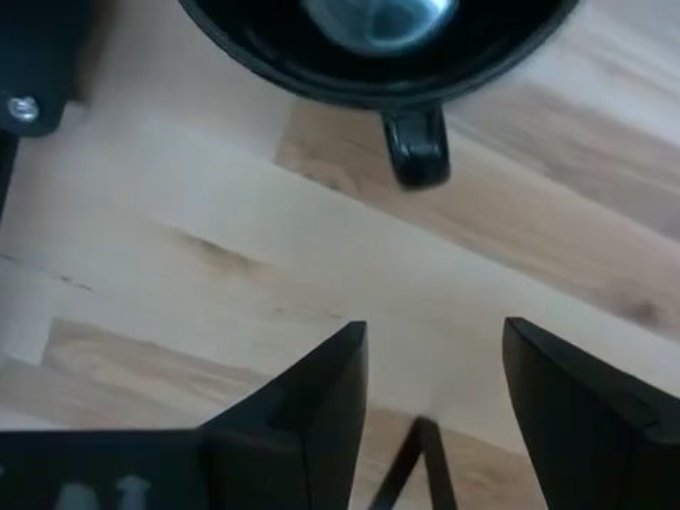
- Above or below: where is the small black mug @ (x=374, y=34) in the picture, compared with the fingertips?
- In the picture, the small black mug @ (x=374, y=34) is above the fingertips.
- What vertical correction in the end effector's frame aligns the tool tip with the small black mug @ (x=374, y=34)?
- The up/down move of the end effector in its own frame that lines it up with the small black mug @ (x=374, y=34) is 7.8 centimetres up.
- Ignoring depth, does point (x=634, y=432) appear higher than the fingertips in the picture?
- No.
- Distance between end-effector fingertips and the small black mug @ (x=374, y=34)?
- The fingertips are 13.4 centimetres from the small black mug @ (x=374, y=34).
